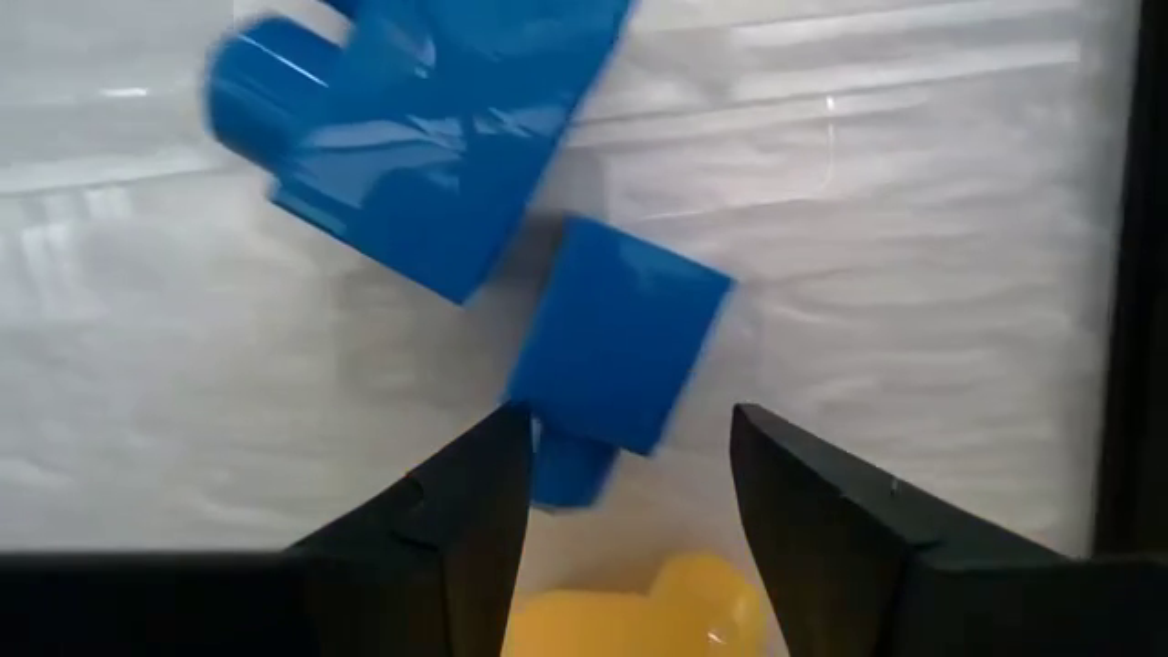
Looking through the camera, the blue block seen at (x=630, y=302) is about 10.7 centimetres away.
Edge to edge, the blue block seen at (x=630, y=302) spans 2.9 centimetres.
